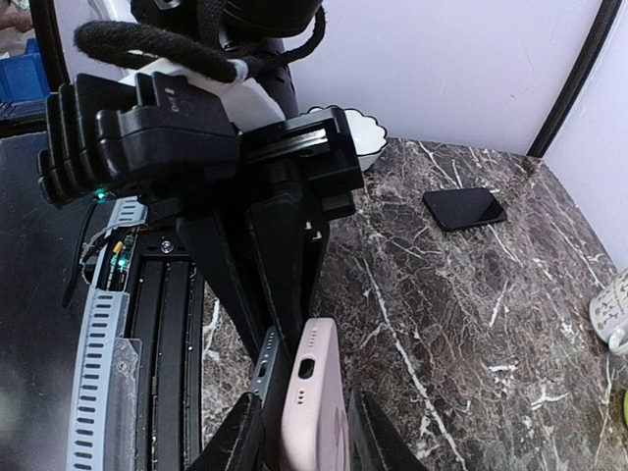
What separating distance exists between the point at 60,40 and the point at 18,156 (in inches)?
8.38

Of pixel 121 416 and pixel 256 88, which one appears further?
pixel 121 416

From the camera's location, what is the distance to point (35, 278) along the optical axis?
30.4 centimetres

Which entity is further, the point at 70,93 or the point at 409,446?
the point at 409,446

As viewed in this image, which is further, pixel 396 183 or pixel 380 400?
pixel 396 183

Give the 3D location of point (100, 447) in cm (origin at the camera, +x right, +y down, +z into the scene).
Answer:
(-17.7, 18.4, 21.4)

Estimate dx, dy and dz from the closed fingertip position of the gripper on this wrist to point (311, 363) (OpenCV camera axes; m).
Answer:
(0.002, -0.006, 0.023)

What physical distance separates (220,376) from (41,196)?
36.9 cm

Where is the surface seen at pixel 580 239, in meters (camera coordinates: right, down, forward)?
(0.506, 0.007, 0.474)

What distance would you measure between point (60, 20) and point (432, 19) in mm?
607

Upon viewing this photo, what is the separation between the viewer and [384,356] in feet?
1.024

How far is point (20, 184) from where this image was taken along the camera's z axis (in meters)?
0.390

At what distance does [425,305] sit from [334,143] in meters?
0.280

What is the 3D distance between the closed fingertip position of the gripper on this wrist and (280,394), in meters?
0.019

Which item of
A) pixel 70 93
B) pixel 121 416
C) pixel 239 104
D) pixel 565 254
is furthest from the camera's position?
pixel 565 254

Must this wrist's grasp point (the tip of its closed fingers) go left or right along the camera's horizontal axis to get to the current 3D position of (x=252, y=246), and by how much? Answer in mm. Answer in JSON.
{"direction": "left", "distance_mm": 20}

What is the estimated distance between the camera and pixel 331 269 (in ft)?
1.223

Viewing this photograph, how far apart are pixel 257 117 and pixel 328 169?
0.122ft

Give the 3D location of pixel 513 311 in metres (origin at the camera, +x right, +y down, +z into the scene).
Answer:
(0.264, 0.095, 0.362)

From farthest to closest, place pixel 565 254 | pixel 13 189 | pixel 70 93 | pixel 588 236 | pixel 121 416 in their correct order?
pixel 588 236 → pixel 565 254 → pixel 13 189 → pixel 121 416 → pixel 70 93

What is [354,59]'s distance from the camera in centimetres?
50.3

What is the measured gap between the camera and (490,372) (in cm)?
30.7

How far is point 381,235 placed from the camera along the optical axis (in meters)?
0.415

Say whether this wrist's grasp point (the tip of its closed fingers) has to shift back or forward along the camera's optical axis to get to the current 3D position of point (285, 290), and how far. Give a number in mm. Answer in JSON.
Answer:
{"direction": "forward", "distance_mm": 33}

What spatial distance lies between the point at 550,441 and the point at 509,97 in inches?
24.84

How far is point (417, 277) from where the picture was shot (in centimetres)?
38.0

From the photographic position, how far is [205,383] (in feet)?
0.898
